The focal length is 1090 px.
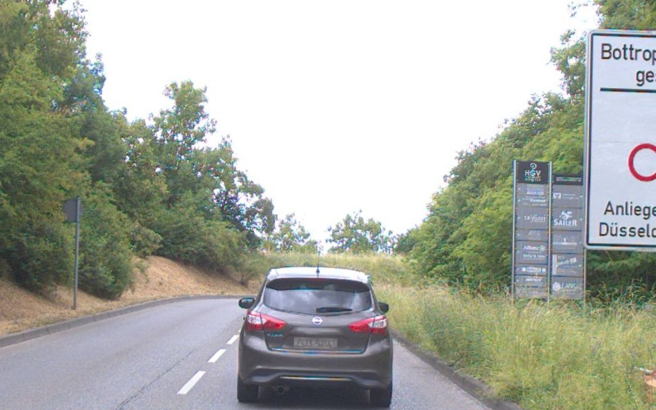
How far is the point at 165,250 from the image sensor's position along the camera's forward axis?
194ft

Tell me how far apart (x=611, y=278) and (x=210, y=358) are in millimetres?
9443

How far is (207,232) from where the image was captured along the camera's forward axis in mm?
60440

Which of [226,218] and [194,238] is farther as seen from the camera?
[226,218]

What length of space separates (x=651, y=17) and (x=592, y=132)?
9.81 metres

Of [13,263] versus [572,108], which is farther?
[572,108]

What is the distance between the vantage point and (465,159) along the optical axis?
120 feet

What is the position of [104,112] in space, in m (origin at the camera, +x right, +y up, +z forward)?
(-9.19, 3.63, 44.96)

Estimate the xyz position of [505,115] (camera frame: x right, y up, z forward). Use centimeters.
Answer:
(633, 302, 3925)

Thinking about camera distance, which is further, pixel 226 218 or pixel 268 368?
pixel 226 218

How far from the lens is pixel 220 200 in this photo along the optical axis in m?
72.8

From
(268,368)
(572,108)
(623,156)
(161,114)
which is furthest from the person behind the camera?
(161,114)

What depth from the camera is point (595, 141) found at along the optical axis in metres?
10.5

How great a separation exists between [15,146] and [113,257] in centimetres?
1429

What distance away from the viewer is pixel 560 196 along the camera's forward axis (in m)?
21.2

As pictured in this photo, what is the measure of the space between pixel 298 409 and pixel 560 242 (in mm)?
10453

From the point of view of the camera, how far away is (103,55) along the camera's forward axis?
45498mm

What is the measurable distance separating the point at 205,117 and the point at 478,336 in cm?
5703

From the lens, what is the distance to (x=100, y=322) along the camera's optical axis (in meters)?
27.1

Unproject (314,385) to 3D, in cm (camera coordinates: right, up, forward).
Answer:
(-15, -184, 1159)

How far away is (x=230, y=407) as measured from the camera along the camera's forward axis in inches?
468

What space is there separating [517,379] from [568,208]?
31.9 feet

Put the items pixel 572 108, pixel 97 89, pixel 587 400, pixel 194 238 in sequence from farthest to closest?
pixel 194 238, pixel 97 89, pixel 572 108, pixel 587 400
